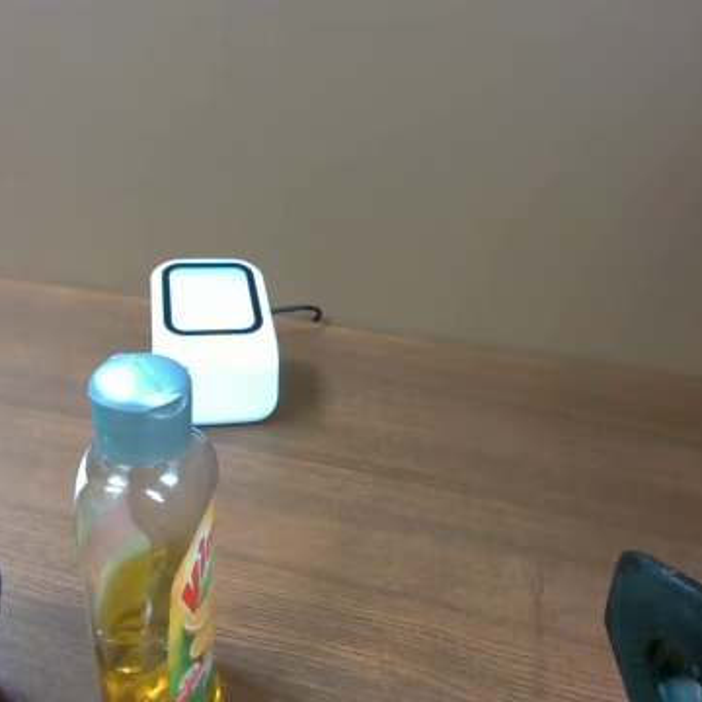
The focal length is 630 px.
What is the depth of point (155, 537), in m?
0.199
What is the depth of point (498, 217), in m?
0.569
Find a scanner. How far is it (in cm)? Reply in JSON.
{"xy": [213, 365], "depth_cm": 44.4}
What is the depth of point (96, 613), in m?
0.218
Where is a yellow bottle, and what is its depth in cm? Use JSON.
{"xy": [151, 527], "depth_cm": 19.8}
